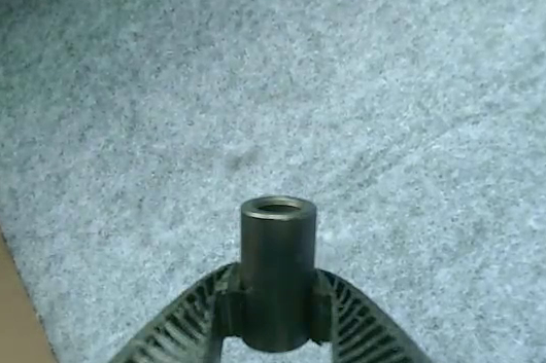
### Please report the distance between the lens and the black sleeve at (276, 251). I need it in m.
0.111 metres.

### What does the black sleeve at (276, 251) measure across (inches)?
Around 0.7 inches across.

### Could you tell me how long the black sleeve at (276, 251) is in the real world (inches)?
Somewhere around 1.6 inches.

